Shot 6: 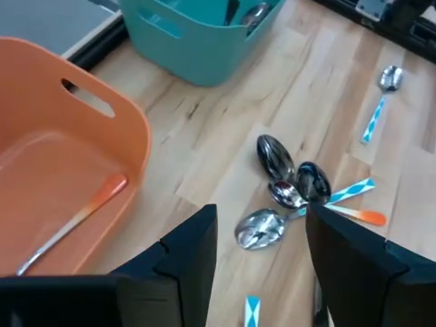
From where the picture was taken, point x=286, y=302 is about 30.9cm away.
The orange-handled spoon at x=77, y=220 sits 31.1cm from the camera.
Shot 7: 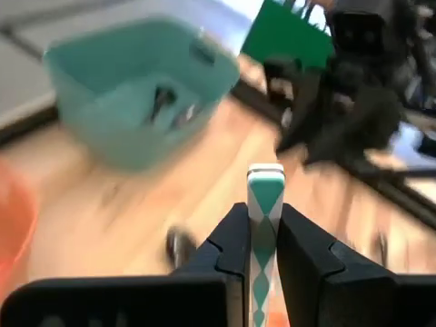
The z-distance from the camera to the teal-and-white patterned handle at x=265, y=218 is 9.0cm.
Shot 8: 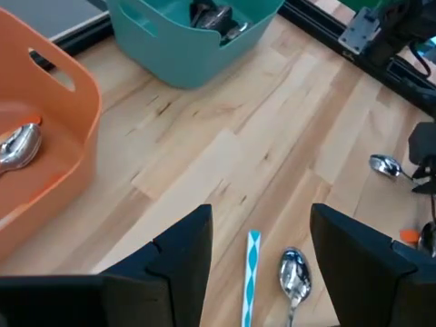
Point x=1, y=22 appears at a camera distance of 28.0cm.
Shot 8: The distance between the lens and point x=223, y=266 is 32.7cm.
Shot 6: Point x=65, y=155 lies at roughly 34.2cm from the camera.
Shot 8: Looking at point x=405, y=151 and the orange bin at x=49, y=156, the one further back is point x=405, y=151.
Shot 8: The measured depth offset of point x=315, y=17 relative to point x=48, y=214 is 31.9cm.
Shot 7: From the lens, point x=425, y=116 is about 21.3cm away.
